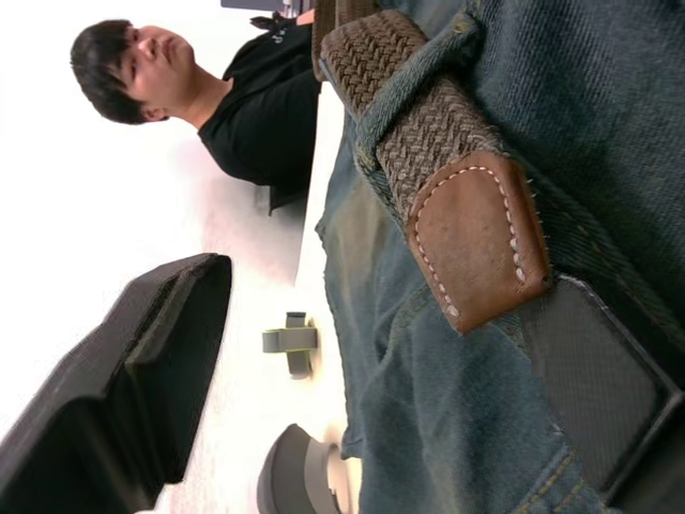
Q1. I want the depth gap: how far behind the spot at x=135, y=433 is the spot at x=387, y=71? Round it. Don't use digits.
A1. Six centimetres.

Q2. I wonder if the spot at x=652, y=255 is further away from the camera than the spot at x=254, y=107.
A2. Nope.

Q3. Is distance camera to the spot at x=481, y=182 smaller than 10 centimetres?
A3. Yep.

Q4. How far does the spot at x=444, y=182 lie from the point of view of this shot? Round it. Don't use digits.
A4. Nine centimetres.

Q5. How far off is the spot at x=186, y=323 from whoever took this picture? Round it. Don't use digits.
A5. Seven centimetres.

